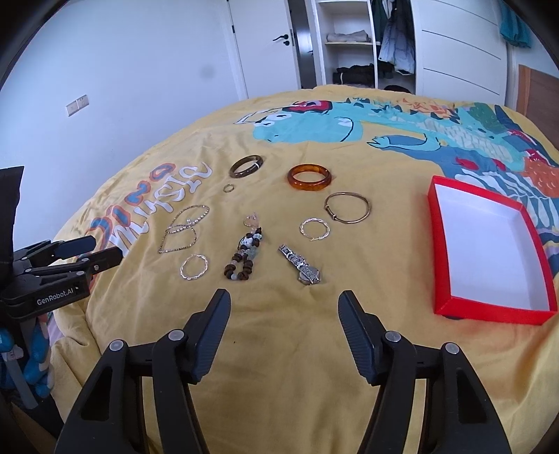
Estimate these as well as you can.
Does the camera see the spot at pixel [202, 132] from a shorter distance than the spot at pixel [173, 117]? yep
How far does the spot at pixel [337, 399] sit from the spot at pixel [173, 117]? 79.0 inches
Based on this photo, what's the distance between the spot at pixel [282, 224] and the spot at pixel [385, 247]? 5.5 inches
